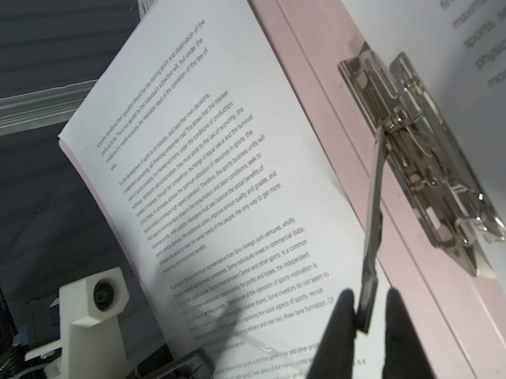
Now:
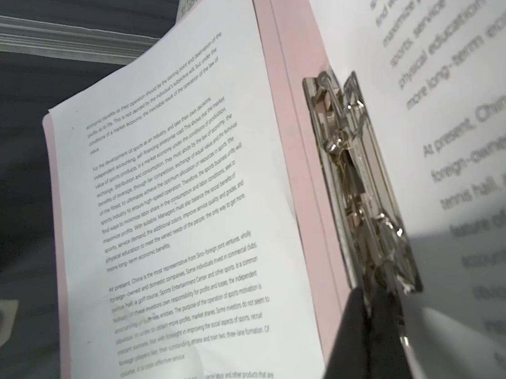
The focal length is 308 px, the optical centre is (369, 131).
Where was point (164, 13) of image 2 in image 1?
hidden
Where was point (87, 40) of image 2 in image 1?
[65, 98]
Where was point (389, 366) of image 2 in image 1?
on the gripper
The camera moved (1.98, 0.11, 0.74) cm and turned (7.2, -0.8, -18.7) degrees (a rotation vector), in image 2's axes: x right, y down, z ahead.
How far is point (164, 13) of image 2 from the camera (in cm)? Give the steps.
In image 1: hidden, so can't triangulate
Estimated depth ~ 62.2 cm
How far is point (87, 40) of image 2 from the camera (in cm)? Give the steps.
In image 1: (65, 98)
Lens distortion: small, but non-square pixels can throw off triangulation
Estimated depth ~ 61.5 cm
